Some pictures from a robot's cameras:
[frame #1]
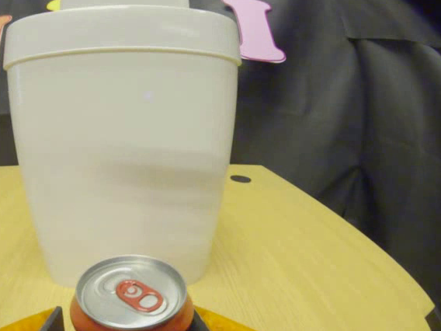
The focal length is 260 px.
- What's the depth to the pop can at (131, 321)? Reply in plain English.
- The pop can at (131, 321) sits about 83 mm away.
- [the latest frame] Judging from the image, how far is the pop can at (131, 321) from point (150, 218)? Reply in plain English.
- Around 119 mm, point to point.
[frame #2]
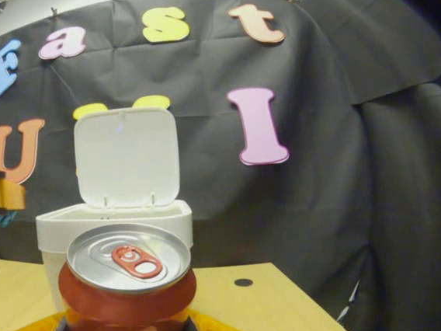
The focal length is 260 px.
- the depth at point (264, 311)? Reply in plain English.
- 461 mm or so.
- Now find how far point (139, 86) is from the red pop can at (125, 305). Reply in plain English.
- I'd say 874 mm.
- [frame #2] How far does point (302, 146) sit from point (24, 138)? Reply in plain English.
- 1020 mm or so.
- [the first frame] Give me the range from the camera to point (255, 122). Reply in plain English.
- Estimated at 763 mm.
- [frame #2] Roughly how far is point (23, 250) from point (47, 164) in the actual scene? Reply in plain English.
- My estimate is 401 mm.
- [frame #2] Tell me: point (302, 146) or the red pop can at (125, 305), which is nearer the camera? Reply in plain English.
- The red pop can at (125, 305), I think.
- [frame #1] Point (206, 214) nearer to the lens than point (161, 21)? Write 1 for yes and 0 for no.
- 0
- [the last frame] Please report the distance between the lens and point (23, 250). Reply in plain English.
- Somewhere near 658 mm.
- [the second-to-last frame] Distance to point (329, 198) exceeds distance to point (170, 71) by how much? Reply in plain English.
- Looks like 732 mm.
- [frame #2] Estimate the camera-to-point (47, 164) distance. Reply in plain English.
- It's about 728 mm away.
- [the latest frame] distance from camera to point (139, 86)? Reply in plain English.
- The depth is 822 mm.
